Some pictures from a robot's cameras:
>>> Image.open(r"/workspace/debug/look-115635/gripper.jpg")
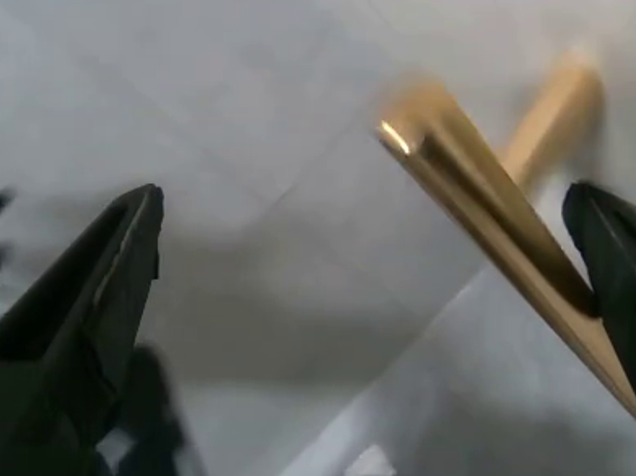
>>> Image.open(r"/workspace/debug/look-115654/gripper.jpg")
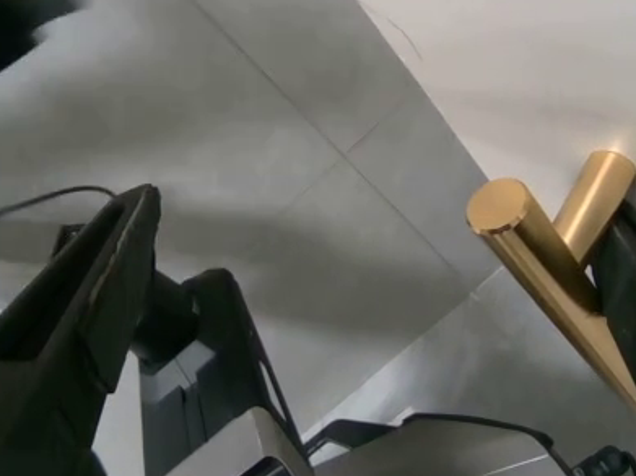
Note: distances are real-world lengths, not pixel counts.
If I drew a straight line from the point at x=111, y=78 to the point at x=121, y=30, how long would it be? ~5.6 cm
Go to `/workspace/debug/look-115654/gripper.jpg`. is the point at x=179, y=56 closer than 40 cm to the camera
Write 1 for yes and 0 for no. 0
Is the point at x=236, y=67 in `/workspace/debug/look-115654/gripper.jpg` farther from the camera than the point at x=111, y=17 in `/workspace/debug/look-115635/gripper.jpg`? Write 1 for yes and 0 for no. 1
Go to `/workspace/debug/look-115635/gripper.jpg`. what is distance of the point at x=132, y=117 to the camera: ~53.0 cm
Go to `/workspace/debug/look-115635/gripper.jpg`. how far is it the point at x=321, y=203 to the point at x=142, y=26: ~28.9 cm
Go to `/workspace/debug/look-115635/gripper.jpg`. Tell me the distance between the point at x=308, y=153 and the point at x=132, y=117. ~19.6 cm
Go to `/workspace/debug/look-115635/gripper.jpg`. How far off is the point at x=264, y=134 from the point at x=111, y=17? ~19.1 cm
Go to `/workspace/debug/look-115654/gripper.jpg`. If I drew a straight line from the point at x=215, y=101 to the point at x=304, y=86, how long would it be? ~10.2 cm
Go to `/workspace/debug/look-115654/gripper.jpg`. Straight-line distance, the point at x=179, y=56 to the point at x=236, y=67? ~6.0 cm
